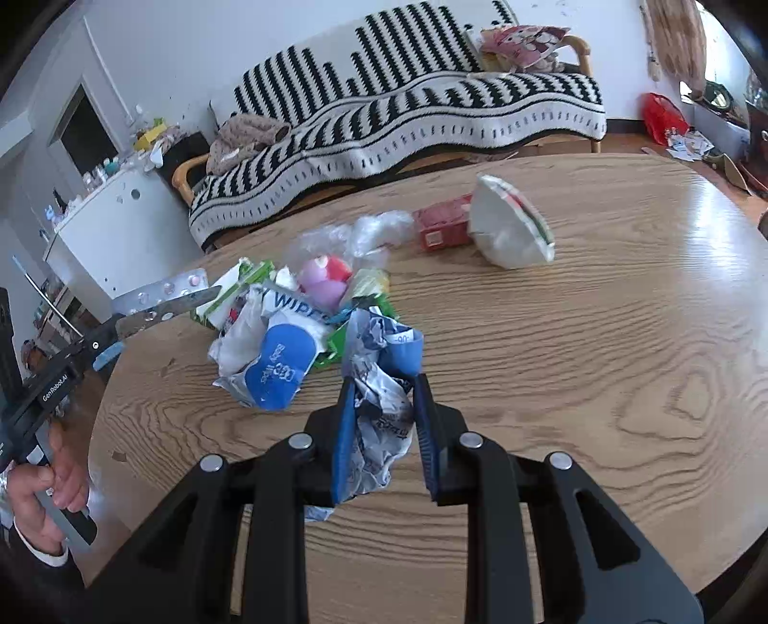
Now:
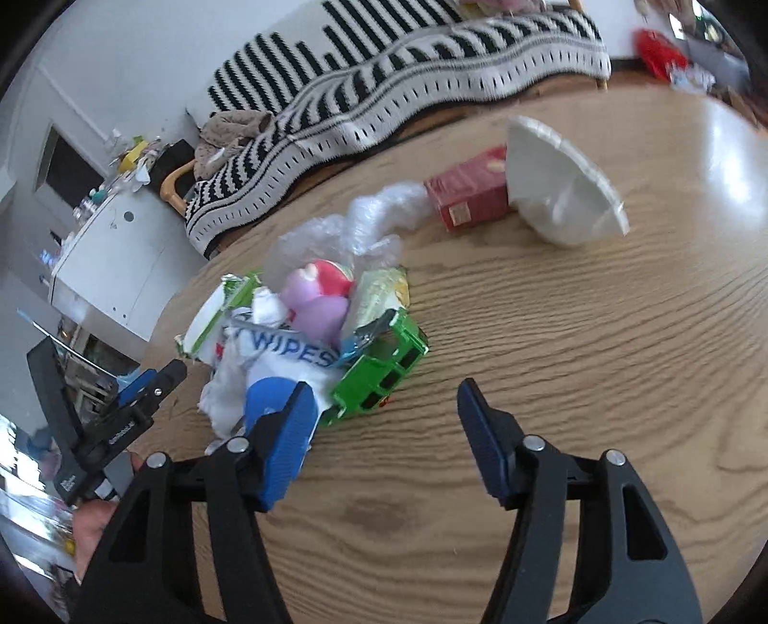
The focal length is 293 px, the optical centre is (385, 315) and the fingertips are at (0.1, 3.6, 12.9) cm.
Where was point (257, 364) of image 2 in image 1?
[276, 315]
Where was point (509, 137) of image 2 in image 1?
[476, 188]
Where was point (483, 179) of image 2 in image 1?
[456, 216]
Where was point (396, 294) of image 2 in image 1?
[380, 286]
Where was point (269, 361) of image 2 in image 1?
[285, 314]
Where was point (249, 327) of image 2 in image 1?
[275, 288]
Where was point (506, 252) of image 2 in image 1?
[463, 269]
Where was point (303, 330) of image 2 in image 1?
[312, 297]
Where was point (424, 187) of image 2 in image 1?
[412, 216]
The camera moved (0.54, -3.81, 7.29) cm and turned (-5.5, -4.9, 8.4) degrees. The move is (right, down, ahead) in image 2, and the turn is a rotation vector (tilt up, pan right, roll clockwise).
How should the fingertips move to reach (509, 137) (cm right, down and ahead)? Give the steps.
Same point in image 1: (476, 188)
Lens distortion: too large to triangulate
Depth ~ 13.6 cm
Right of the camera ~ 7.2 cm
Down from the camera ~ -10.3 cm
Offset = (right, down, depth) - fingertips = (7.2, -10.3, 13.6) - (0.1, 3.6, 12.9) = (7.1, -13.9, 0.7) cm
Between the fingers? no
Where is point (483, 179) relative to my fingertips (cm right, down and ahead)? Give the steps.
Same point in image 1: (456, 216)
Lens distortion: too large to triangulate
Depth ~ 18.7 cm
Right of the camera ~ 7.0 cm
Down from the camera ~ -9.8 cm
Offset = (right, down, depth) - fingertips = (7.0, -9.8, 18.7) - (0.1, 3.6, 12.9) = (6.9, -13.4, 5.8) cm
Between the fingers? no
